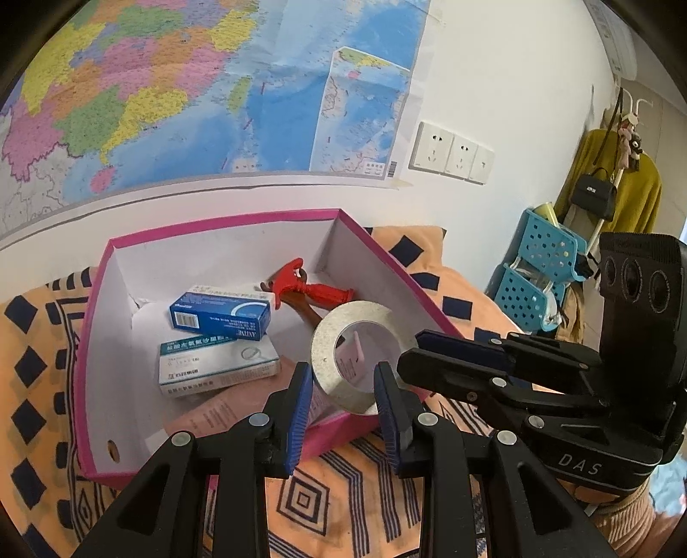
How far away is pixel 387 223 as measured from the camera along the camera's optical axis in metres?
0.462

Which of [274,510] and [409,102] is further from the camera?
[409,102]

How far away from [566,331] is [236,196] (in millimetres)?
1235

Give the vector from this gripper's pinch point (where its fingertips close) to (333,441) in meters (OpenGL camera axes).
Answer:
(-0.008, -0.073, -0.054)

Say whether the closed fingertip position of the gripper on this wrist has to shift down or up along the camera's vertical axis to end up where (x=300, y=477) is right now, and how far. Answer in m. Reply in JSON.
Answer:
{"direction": "down", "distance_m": 0.117}

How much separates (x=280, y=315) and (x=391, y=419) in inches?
10.15

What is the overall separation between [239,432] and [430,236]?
501 millimetres

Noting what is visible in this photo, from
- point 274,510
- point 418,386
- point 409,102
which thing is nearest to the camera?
point 418,386

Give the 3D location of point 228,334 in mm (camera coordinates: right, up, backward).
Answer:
(-117, -32, -249)

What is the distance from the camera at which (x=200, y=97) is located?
0.193m

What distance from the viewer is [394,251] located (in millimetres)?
460

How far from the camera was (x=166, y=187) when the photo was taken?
24.2 centimetres

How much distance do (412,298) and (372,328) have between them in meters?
0.121

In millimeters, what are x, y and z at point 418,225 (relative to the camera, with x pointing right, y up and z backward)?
(144, 148, -485)

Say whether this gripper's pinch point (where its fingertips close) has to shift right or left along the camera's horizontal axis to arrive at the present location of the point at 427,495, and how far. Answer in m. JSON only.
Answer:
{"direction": "right", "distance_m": 0.021}

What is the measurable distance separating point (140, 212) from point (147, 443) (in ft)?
0.855

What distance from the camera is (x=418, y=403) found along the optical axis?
0.302 feet

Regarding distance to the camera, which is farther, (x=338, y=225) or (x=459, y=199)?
(x=459, y=199)

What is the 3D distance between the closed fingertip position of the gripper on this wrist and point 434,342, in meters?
0.052

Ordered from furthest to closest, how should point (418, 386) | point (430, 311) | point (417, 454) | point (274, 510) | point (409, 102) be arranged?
point (409, 102) > point (430, 311) > point (274, 510) > point (418, 386) > point (417, 454)

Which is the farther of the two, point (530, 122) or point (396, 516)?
point (530, 122)

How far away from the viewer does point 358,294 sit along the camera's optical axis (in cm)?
33.6

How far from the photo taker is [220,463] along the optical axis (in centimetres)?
5.8

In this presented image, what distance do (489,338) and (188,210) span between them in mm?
473

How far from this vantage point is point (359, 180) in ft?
1.232

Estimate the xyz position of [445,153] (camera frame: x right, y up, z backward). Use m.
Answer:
(0.184, 0.272, -0.403)

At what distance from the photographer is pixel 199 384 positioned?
7.86 inches
